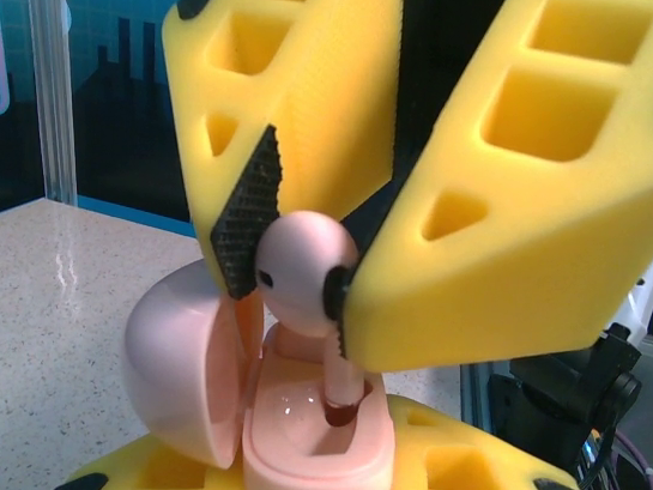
The open charging case at pixel [314, 453]: more than 3cm from the lens or not?
yep

Tell me if pixel [570, 389] is beyond 18cm from the camera.
yep

Estimate depth: pixel [458, 455]. I need it in cm.
6.6cm

Pixel [260, 32] and the open charging case at pixel [314, 453]: distance, in cm?
5.7cm

What's the depth to pixel [41, 222], in cm?
69.6cm

Judging from the image, how far is pixel [458, 455] from pixel [570, 389], in cm?
33.5cm

